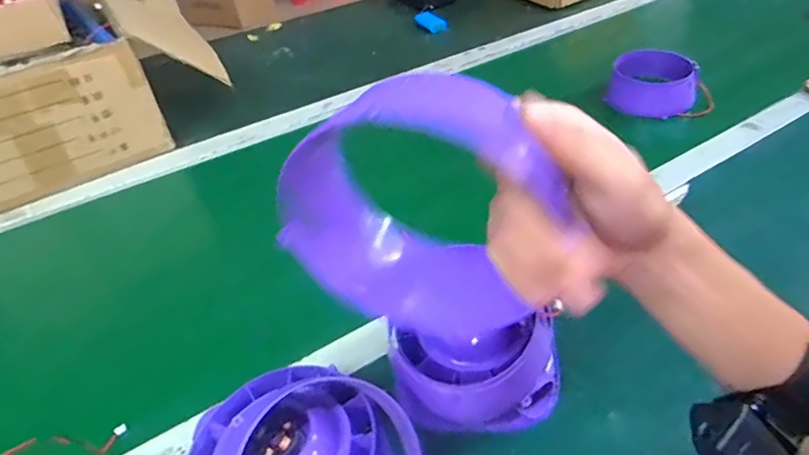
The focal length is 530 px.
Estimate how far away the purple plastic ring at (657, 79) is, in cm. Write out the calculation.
Edges: (608, 84), (698, 84)
Physical size: about 13.3 cm
Size in the image = 698 - 608 = 90 px
Distance from the camera = focal length * physical size / size in the image = 530 * 13.3 / 90 = 78.3 cm
